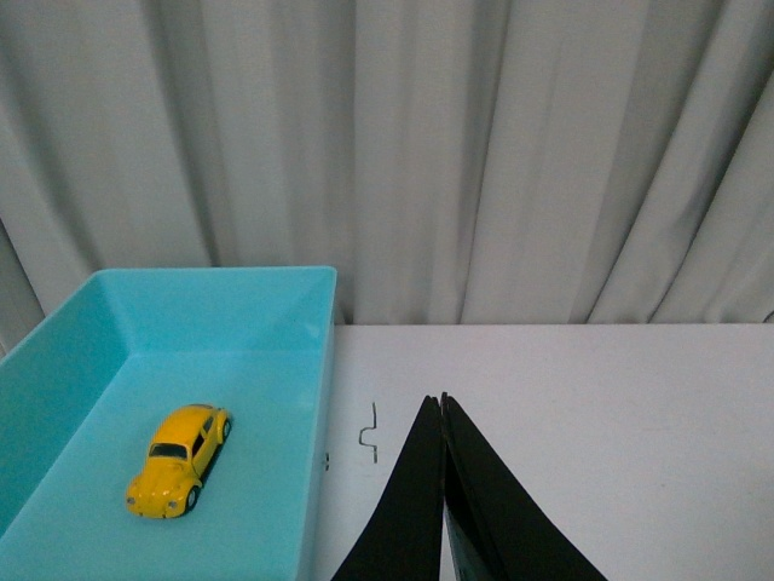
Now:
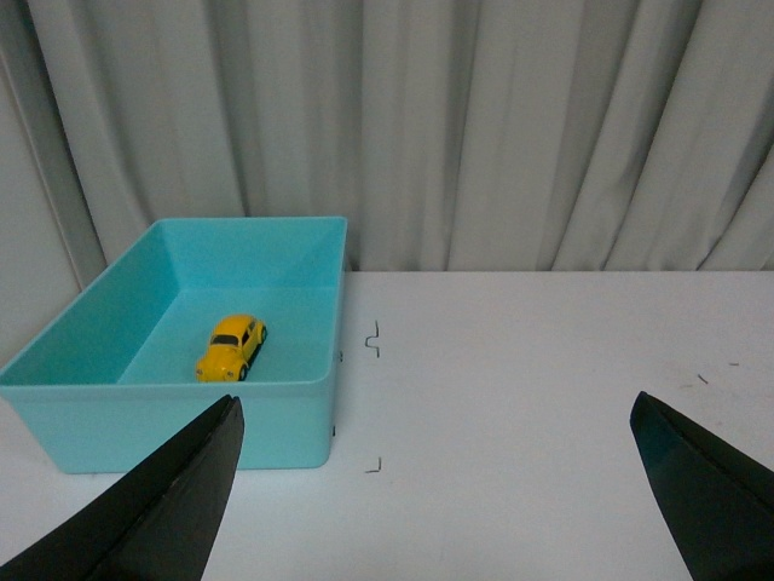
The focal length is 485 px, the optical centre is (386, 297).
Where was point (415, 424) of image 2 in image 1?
hidden
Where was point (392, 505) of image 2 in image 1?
hidden
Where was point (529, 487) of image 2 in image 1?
hidden
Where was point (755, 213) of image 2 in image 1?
out of view
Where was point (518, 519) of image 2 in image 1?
hidden
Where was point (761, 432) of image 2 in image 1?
out of view
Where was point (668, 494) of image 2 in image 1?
on the gripper
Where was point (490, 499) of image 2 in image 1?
hidden
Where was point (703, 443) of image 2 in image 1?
on the gripper
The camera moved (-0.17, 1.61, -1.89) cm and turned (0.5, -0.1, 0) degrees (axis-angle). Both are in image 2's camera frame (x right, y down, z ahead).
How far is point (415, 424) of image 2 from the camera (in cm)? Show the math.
Match in image 1: hidden, so can't triangulate
Estimated depth ≈ 44.8 cm
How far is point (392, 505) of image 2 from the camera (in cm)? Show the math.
Match in image 1: hidden, so can't triangulate
Estimated depth ≈ 37.7 cm
